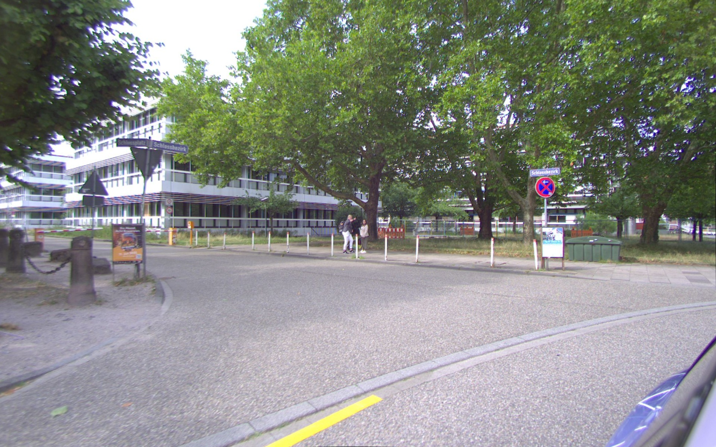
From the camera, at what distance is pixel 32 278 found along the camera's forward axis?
8.64m

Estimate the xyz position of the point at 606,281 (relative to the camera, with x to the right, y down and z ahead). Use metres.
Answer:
(6.17, 1.45, 9.01)

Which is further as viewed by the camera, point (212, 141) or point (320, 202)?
point (320, 202)

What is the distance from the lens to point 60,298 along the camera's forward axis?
652 cm

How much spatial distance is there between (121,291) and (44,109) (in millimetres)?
3612

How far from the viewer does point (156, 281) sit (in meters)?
8.43

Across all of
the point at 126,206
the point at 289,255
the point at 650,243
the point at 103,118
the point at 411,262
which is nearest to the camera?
the point at 103,118

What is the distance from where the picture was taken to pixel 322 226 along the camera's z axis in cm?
4366

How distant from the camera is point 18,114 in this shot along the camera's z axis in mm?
7243

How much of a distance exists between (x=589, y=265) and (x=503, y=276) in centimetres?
401

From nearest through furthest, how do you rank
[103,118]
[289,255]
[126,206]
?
[103,118], [289,255], [126,206]

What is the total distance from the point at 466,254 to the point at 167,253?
13146mm

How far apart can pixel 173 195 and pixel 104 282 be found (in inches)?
921

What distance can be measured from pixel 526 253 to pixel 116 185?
37710mm

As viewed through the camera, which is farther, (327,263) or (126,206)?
(126,206)

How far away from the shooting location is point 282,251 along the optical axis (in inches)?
659

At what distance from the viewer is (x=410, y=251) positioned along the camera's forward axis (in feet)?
56.7

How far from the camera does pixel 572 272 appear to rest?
10066mm

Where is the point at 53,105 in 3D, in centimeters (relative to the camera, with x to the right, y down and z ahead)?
(-560, -204, 692)

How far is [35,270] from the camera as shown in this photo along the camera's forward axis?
1016cm

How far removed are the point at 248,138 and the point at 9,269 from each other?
26.8 feet

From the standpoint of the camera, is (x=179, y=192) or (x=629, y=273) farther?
(x=179, y=192)

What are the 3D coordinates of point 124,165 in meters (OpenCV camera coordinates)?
(-21.34, -4.87, 34.53)
